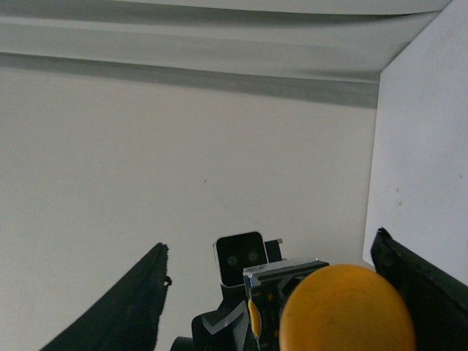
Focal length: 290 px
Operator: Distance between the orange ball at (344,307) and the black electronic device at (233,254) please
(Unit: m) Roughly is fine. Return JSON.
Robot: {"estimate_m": 0.18}
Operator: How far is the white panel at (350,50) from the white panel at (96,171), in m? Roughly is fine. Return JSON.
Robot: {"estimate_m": 0.71}
